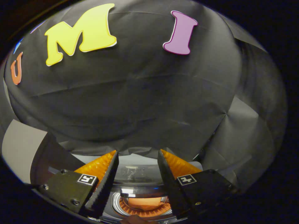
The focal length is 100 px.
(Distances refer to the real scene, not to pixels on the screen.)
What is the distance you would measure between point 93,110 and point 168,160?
46.7 cm

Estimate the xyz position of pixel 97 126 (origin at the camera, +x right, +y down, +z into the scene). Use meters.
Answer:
(-0.310, 0.099, 0.537)

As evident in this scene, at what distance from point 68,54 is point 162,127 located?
67.6 cm

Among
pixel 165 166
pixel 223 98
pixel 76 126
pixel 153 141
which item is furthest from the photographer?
pixel 153 141

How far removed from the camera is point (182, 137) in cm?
62.8

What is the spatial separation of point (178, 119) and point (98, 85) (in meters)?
0.479

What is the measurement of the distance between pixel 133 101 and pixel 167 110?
191mm

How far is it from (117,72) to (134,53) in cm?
11.1

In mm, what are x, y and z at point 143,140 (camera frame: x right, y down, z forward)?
(-37, 221, 663)

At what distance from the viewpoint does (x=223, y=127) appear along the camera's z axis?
17.62 inches

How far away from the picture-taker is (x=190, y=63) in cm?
37.1

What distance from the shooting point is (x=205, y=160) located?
544 millimetres

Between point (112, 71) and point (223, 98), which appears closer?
point (112, 71)

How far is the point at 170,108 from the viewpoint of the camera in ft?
1.744

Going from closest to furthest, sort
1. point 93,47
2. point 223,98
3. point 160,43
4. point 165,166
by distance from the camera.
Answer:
point 165,166
point 93,47
point 160,43
point 223,98

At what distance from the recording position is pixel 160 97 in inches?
18.86

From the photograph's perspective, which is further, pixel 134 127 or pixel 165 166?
pixel 134 127

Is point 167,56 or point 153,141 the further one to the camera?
point 153,141

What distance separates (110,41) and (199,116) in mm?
596

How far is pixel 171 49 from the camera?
1.044 ft

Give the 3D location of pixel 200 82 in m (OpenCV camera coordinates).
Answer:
(0.253, -0.168, 0.426)

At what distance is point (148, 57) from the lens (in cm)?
33.6

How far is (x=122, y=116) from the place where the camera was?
0.518 meters
